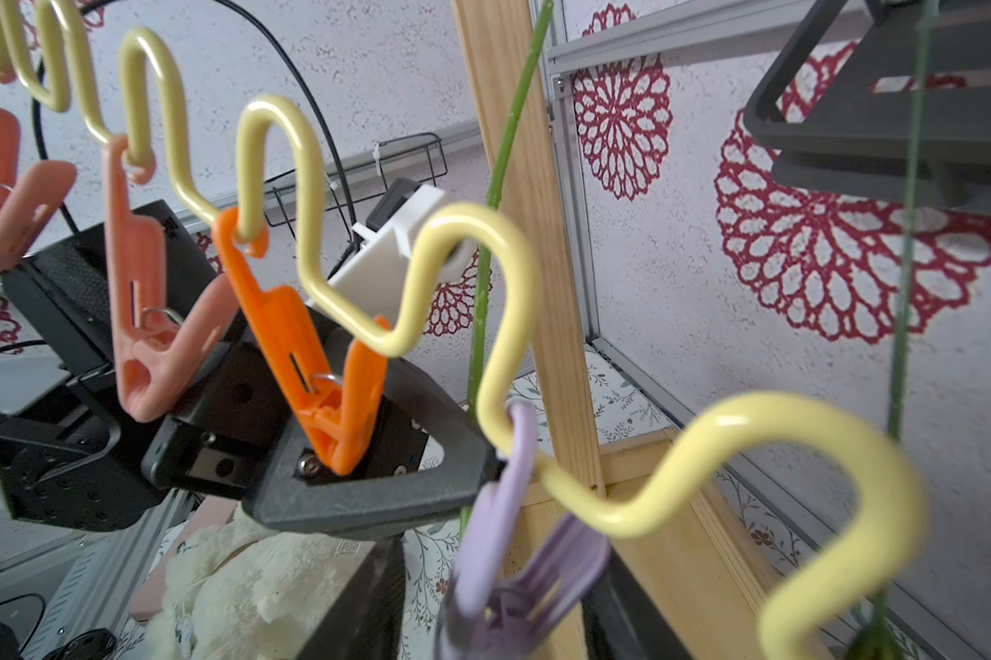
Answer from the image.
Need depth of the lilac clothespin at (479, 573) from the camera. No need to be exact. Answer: 79 mm.
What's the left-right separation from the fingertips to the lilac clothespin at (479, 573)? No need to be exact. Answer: Left by 3 mm.
